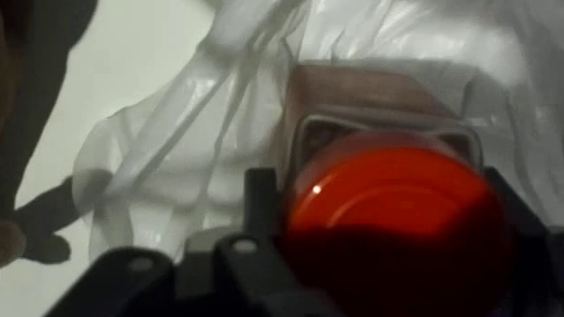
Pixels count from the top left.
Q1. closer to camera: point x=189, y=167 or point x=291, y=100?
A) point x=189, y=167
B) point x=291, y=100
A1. B

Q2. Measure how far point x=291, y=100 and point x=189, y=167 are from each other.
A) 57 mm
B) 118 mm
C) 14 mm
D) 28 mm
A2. A

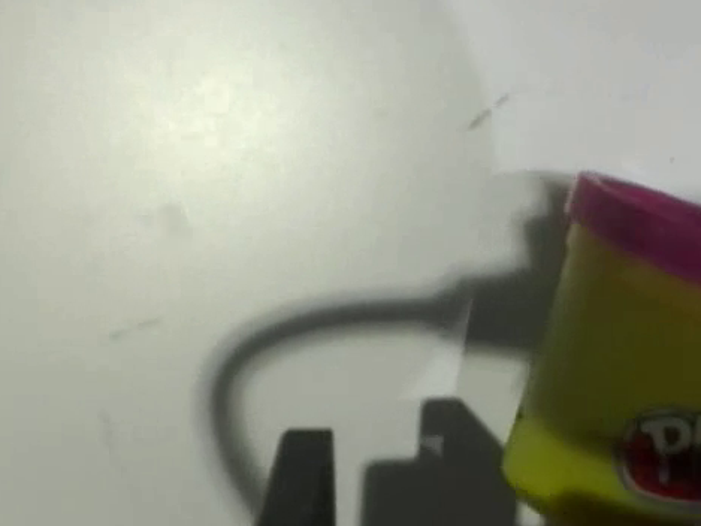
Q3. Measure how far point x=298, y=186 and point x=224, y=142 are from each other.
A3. 17 mm

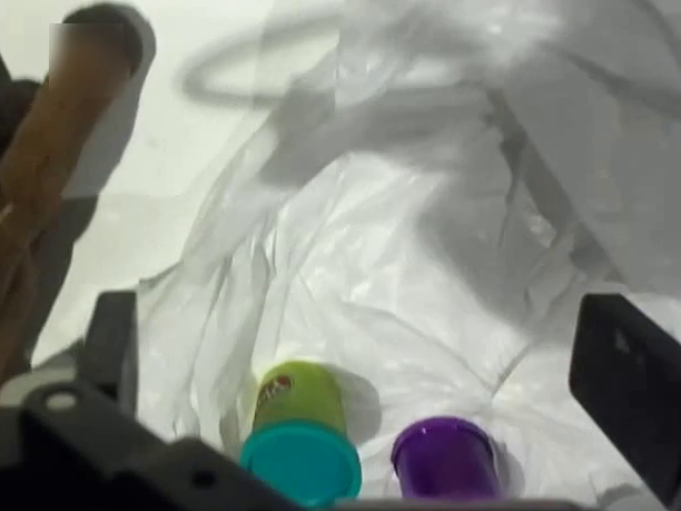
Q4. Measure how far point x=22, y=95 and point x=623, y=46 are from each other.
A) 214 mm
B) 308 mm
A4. A

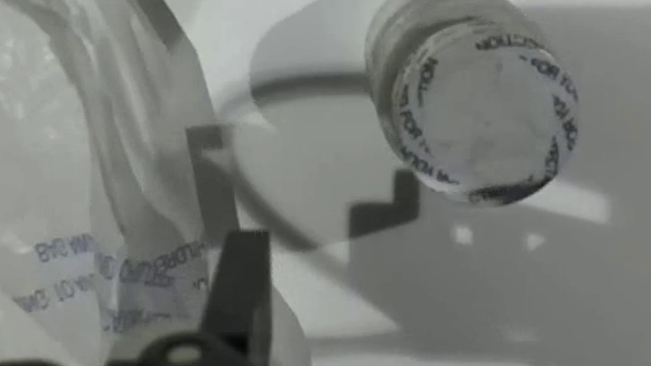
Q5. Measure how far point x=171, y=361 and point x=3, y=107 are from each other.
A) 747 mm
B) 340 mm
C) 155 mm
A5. C

